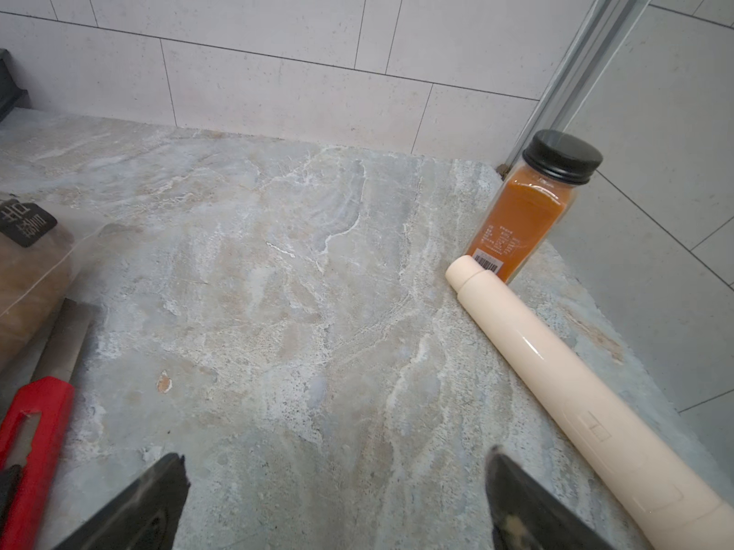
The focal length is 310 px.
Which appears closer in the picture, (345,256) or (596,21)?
(345,256)

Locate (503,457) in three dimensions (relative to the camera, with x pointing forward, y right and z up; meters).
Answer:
(0.088, 0.037, -0.048)

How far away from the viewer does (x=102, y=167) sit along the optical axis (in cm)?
27.2

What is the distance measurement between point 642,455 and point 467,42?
1.296 ft

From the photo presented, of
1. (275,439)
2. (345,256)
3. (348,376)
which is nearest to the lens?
(275,439)

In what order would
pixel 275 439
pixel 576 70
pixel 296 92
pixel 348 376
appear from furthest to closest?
pixel 576 70 → pixel 296 92 → pixel 348 376 → pixel 275 439

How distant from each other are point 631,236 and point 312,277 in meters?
0.330

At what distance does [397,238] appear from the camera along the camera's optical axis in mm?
299

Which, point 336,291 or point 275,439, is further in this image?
point 336,291

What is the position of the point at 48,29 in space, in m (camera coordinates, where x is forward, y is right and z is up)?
(0.298, -0.330, 0.239)

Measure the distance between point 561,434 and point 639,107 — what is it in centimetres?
33.0

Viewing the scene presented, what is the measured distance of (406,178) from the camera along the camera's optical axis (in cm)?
38.1

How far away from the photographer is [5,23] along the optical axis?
28.8 cm

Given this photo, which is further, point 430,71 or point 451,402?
point 430,71

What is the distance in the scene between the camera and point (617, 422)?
17.7cm

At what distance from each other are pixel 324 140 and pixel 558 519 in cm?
42.7

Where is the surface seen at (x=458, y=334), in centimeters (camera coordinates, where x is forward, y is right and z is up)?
(23.6, 6.5, -4.3)

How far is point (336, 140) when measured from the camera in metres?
0.424

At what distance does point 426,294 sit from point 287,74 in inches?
11.70

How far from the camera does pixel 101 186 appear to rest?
254mm

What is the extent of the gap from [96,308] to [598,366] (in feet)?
1.163

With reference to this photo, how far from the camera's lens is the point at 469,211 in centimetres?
36.1

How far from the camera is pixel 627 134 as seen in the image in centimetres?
36.9
